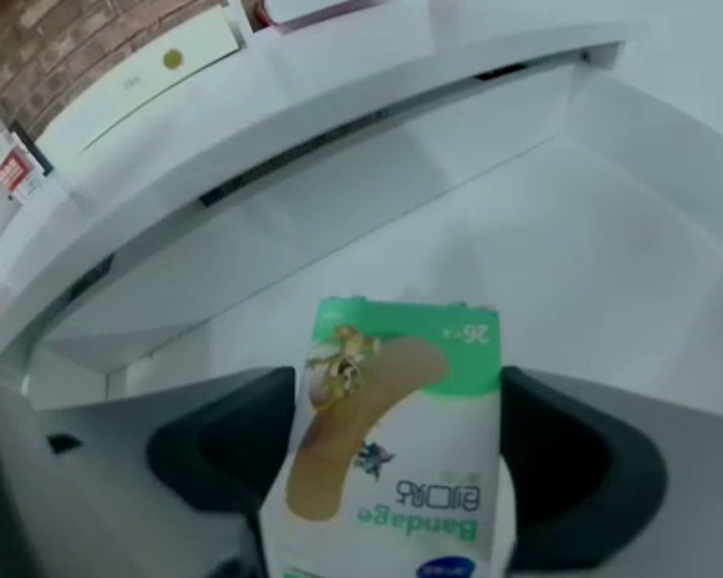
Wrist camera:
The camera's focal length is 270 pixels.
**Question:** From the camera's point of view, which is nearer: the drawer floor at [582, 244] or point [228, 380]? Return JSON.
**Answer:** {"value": "point [228, 380]"}

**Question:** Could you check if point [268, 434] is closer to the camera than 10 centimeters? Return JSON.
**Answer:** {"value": true}

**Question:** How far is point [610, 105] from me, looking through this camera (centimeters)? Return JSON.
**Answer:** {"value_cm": 14.4}

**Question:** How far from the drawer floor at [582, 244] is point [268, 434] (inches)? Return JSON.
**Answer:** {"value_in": 8.6}

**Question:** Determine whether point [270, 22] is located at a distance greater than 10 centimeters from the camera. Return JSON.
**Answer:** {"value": true}

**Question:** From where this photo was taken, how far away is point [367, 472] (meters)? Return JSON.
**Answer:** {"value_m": 0.082}

